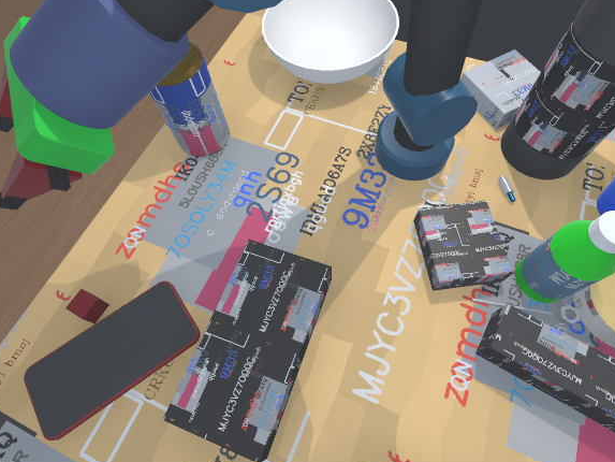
camera depth of the box at <460, 245> (millimetres)	378
measured depth of the block at <87, 306> (millimetres)	377
the phone at <108, 359> depth value (millimetres)	369
the spot at pixel <487, 86> depth value (millimetres)	464
camera depth of the spot at pixel <436, 212> (millimetres)	395
lens-to-spot at pixel <455, 371> distance (millimetres)	354
sensor-to-spot at pixel <148, 103> distance (millimetres)	1424
the spot at pixel <33, 290> depth (millimetres)	1128
